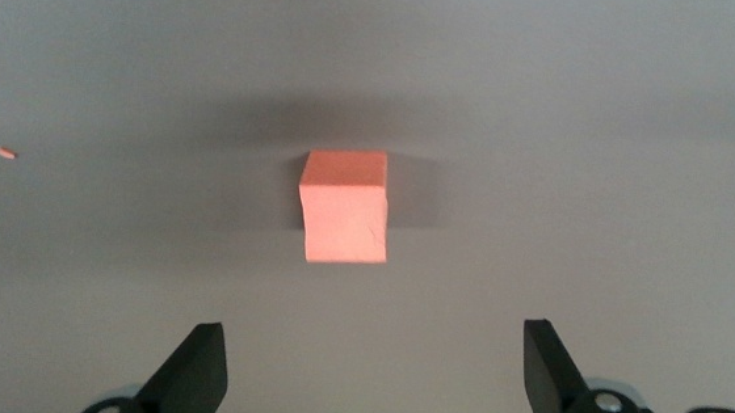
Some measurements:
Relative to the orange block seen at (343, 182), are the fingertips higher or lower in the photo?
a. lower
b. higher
a
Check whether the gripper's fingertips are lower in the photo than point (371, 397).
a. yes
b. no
b
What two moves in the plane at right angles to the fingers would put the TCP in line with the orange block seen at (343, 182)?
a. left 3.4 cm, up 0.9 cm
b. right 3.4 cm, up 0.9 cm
a
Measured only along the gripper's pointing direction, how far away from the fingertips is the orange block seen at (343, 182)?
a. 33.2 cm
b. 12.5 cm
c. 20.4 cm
c
